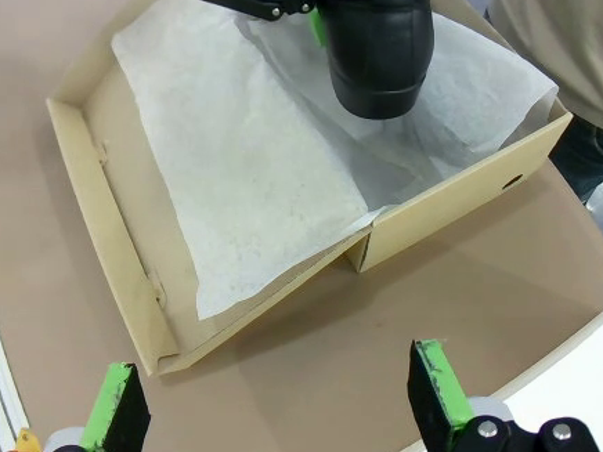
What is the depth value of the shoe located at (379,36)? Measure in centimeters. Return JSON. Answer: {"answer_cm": 26.8}
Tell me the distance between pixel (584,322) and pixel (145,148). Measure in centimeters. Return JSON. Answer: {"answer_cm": 47.2}
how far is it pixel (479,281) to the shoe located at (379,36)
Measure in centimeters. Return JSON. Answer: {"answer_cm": 27.1}
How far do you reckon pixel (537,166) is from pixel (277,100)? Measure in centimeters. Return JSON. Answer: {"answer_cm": 26.9}
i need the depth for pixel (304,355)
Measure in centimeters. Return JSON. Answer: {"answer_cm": 42.9}
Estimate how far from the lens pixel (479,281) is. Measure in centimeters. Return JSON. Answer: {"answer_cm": 44.9}
